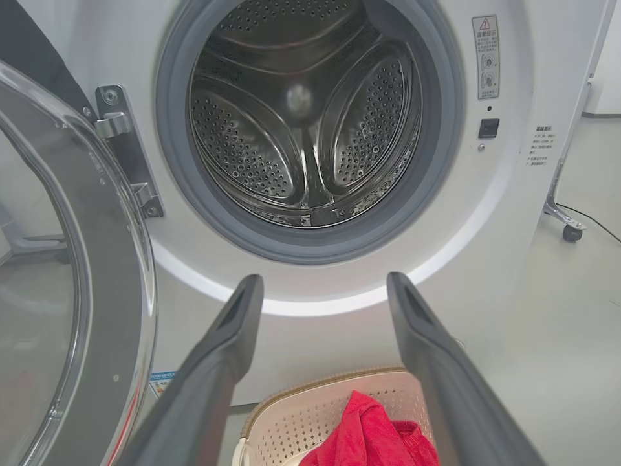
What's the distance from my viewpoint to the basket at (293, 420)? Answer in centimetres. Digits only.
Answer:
43.5
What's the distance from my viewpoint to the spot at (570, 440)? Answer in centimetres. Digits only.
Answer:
46.8
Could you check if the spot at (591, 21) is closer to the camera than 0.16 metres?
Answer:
no
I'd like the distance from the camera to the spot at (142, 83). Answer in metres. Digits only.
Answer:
0.296
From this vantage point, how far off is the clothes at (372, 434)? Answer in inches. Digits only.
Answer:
15.7
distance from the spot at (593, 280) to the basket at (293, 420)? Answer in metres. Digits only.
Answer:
0.856
